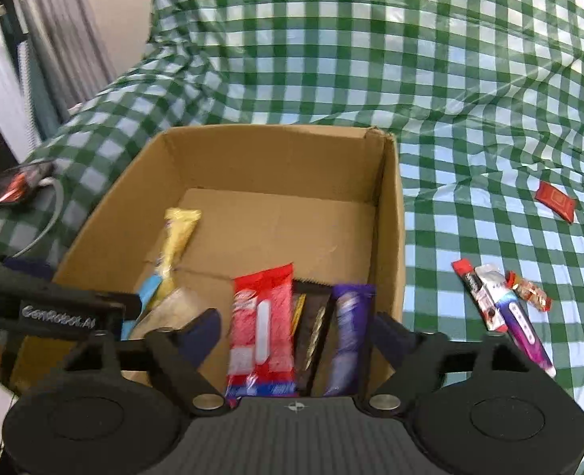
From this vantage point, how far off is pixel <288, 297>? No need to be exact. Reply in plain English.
Roughly 269mm.
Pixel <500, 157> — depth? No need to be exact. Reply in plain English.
Depth: 416mm.
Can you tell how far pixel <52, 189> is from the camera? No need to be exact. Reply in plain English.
It's 288mm away.
